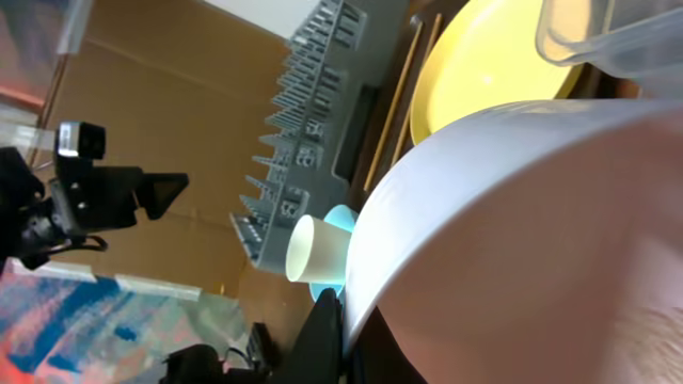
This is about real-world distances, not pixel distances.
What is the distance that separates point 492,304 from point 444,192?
0.083 metres

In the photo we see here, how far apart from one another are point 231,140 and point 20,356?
783mm

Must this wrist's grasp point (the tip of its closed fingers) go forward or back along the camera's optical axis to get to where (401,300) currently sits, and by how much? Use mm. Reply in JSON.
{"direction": "forward", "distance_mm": 29}

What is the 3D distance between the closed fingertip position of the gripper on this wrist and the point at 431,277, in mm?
48

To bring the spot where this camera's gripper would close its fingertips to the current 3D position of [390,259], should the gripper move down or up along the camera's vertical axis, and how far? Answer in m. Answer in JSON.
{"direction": "up", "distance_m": 0.020}

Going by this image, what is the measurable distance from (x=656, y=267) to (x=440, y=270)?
68mm

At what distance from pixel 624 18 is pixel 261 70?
101.6 centimetres

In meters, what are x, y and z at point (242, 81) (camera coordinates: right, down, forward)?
(-0.283, -0.323, 1.024)

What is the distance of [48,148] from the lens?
86.6cm

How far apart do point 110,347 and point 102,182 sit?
0.839m

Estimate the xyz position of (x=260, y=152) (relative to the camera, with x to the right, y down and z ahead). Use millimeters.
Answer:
(-237, -118, 1062)

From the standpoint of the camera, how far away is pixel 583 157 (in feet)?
0.345

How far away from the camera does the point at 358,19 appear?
1.698ft

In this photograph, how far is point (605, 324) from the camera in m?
0.121

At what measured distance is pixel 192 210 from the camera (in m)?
1.003

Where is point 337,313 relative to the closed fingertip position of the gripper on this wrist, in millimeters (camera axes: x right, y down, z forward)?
(0, -7, -16)

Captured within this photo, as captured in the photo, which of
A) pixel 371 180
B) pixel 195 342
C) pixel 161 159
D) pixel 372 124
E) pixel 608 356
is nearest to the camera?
pixel 608 356

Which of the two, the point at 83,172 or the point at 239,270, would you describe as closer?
the point at 83,172

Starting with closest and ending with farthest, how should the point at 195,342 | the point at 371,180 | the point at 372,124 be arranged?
the point at 371,180 → the point at 372,124 → the point at 195,342

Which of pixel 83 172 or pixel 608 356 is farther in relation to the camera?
pixel 83 172

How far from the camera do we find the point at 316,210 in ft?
1.709

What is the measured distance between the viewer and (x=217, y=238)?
1.036 metres

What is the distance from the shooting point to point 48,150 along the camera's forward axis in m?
0.865

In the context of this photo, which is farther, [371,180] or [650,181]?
[371,180]

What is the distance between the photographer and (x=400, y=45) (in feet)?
1.644

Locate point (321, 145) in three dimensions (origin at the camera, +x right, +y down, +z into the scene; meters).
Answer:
(-0.025, -0.066, 0.514)

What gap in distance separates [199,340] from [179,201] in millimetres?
431
